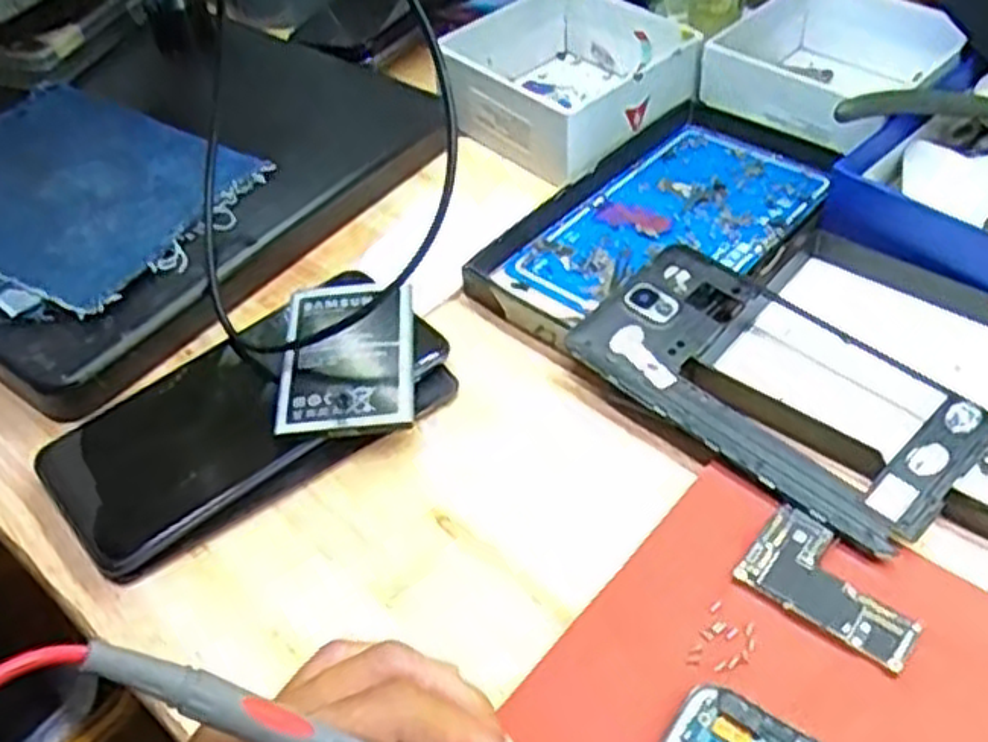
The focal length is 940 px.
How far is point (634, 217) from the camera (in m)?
0.429
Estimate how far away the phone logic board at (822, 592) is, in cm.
30.3
